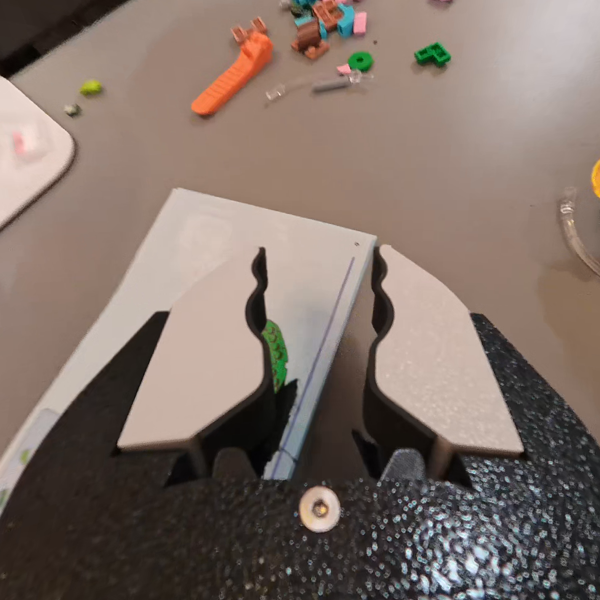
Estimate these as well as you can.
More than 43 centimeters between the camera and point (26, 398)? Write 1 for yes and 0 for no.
0
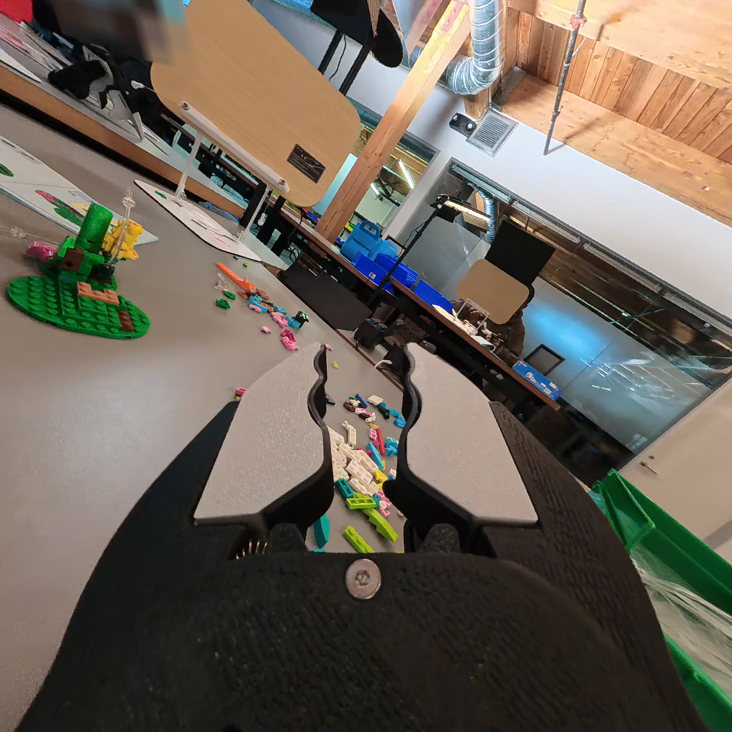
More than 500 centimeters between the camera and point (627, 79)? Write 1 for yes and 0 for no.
0
